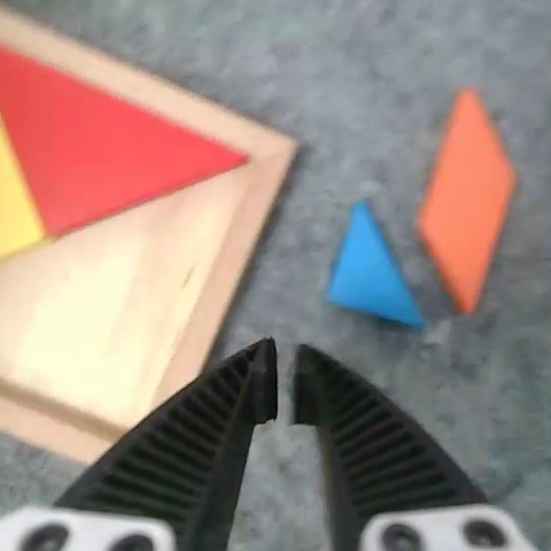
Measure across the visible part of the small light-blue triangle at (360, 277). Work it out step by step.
Real size: about 2.5 cm
Edge pixels: (330, 291), (397, 261)
Apparent size = sqrt((397 - 330)^2 + (291 - 261)^2) = 73 px
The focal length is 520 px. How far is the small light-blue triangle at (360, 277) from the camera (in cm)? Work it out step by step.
Distance from the camera = focal length * real size / apparent size = 520 * 2.5 / 73 = 17.8 cm
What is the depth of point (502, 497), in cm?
18.3
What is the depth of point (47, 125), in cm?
16.6
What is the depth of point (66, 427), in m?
0.167
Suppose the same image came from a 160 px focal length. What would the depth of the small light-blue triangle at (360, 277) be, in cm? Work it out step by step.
Distance from the camera = focal length * real size / apparent size = 160 * 2.5 / 73 = 5.5 cm
